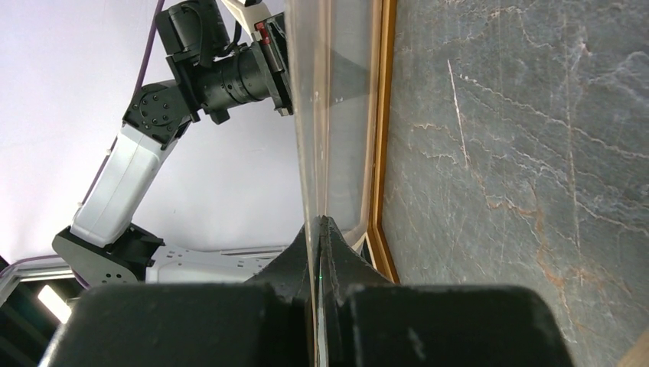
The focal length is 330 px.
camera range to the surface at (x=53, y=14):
54.7 centimetres.
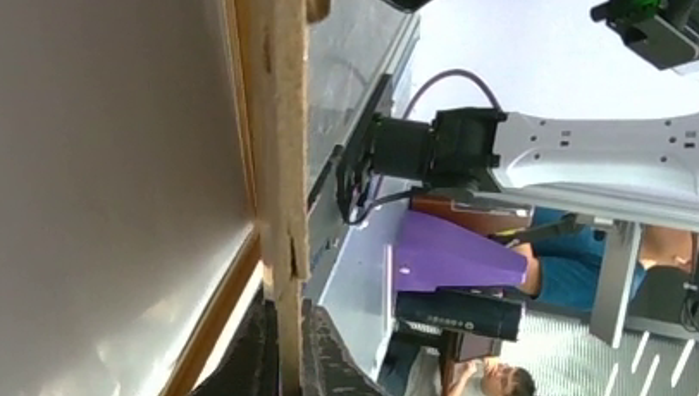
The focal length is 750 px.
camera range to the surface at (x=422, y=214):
120.6 centimetres.
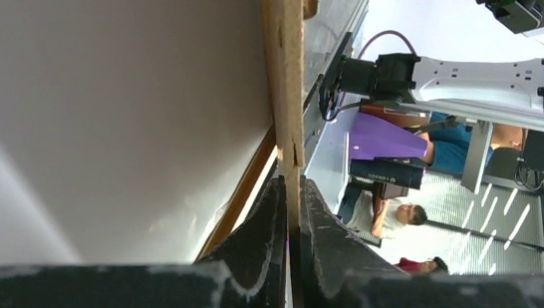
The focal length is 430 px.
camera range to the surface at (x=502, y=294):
3.2 centimetres.
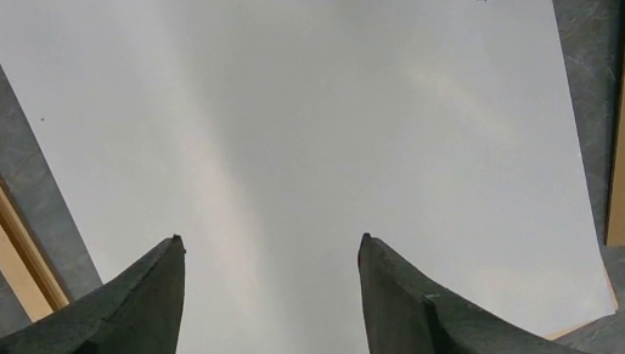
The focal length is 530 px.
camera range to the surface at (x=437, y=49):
32.5 centimetres.
